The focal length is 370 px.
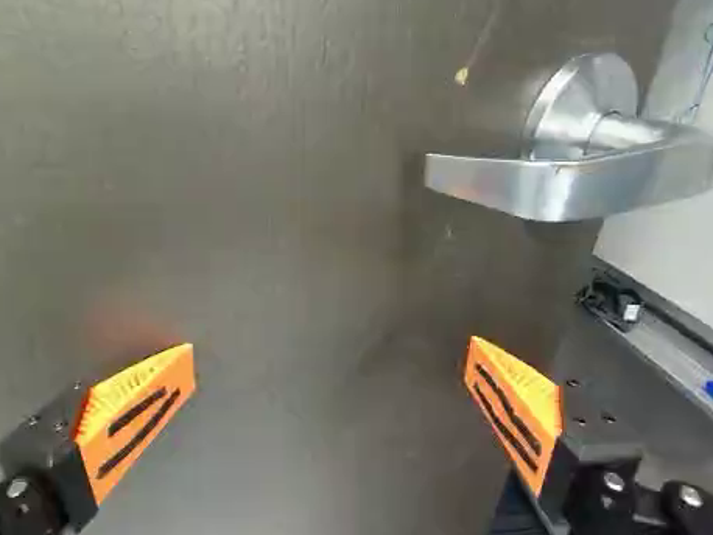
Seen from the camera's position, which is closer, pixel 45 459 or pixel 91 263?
pixel 45 459

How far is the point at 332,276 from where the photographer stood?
0.251 meters

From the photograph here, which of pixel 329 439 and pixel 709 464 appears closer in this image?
pixel 329 439

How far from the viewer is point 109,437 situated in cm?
11.9

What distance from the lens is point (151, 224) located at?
196 millimetres

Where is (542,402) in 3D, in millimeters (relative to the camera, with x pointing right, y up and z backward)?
(64, -47, -137)

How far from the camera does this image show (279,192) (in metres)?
0.218

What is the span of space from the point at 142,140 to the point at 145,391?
0.402 ft

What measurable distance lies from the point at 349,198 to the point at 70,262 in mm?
162

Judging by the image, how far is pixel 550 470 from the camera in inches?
4.81

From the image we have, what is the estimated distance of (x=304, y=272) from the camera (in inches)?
9.66

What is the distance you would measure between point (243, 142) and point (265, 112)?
20 millimetres

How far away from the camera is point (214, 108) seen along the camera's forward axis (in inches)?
7.26

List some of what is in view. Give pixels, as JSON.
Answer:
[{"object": "silver handle", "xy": [572, 179]}]

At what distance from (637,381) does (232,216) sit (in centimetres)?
91.4

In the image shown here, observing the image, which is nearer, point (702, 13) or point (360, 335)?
point (360, 335)

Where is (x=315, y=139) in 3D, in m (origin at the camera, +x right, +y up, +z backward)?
(-0.024, 0.074, -0.211)

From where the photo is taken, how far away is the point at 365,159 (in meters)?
0.224
